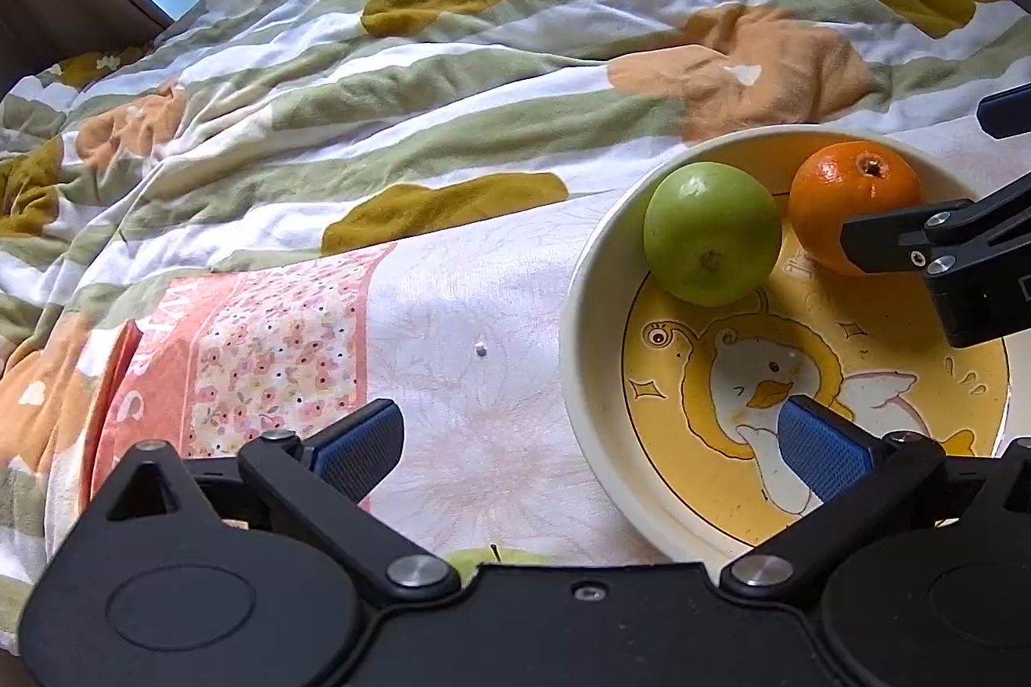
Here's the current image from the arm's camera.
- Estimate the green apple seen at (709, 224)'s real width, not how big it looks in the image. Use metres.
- Probably around 0.052 metres.
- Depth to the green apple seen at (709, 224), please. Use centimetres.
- 20.4 centimetres, roughly.
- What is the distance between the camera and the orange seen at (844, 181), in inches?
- 8.2 inches.
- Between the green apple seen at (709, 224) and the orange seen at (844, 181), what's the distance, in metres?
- It's about 0.058 metres.
